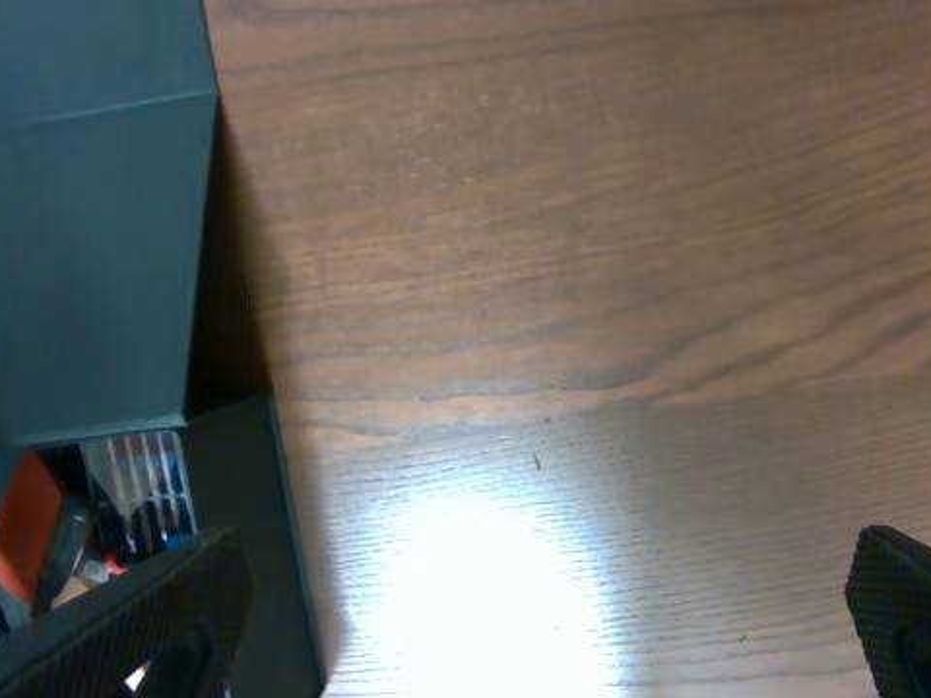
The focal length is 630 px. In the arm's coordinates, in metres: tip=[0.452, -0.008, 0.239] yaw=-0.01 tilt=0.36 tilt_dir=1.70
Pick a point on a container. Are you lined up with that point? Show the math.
Container: at (64, 214)
Going straight down, the gripper lands at: (571, 377)
Offset right in the picture ≈ -0.258 m
Offset up in the picture ≈ 0.084 m
Picture right, in the arm's axes = (cos(yaw), sin(yaw)) = (cos(-0.01), sin(-0.01)) = (1.000, -0.010)
Picture up, in the arm's axes = (-sin(yaw), cos(yaw)) = (0.010, 1.000)
Move = offset right * picture right + offset up * picture up = -0.258 * (1.000, -0.010) + 0.084 * (0.010, 1.000) = (-0.257, 0.087) m
New position = tip + move = (0.452, -0.008) + (-0.257, 0.087) = (0.195, 0.079) m
Distance to move = sqrt((-0.257)^2 + 0.087^2) = 0.271 m
Lined up (within 0.02 m)? 0.271 >= 0.02, so no
